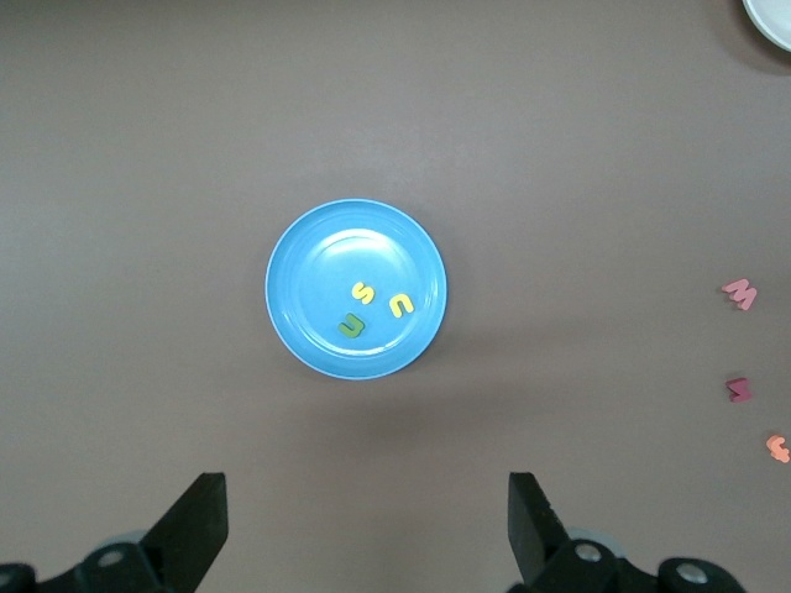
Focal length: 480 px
The width across the blue plate @ (355, 287) works out to 19.9 centimeters.
The camera is separated from the blue plate @ (355, 287) by 53.8 centimeters.
